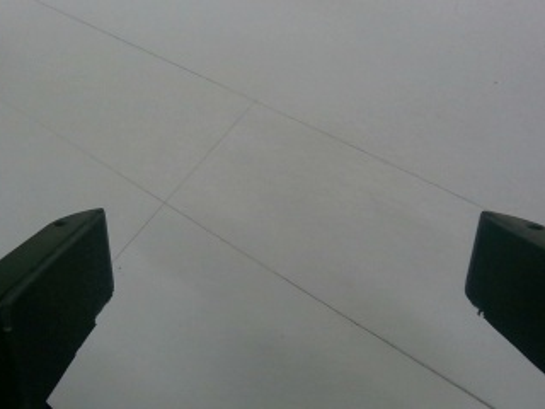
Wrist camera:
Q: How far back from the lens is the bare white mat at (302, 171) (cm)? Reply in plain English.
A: From the lens, the bare white mat at (302, 171) is about 22.2 centimeters away.
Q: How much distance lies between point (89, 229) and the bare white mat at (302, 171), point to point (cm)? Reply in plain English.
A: A string stretched from point (89, 229) to the bare white mat at (302, 171) would measure 15.7 centimeters.
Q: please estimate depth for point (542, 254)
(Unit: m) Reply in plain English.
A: From the viewpoint of this photo, point (542, 254) is 0.074 meters away.
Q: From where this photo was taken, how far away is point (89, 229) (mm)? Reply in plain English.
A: The camera is separated from point (89, 229) by 78 millimeters.
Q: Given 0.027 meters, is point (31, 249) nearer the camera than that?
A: Nope
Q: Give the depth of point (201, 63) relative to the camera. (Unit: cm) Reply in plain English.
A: The estimated depth of point (201, 63) from the camera is 26.8 centimeters.
